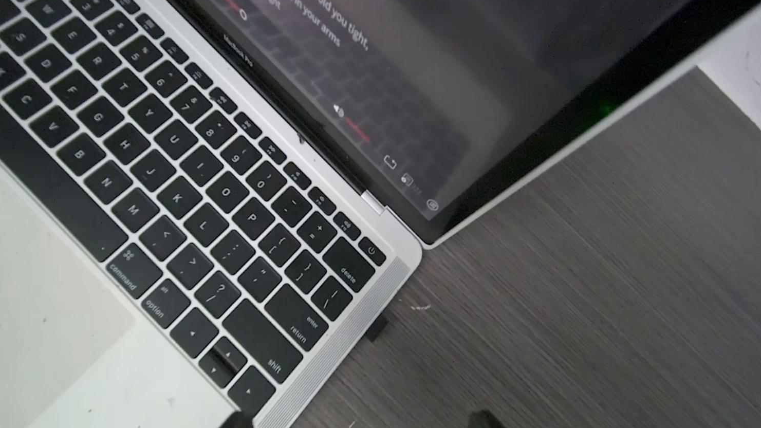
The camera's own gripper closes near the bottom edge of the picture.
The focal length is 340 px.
- the small black receiver at x=376, y=329 forward separation from the fingertips along the gripper's axis: 3 inches
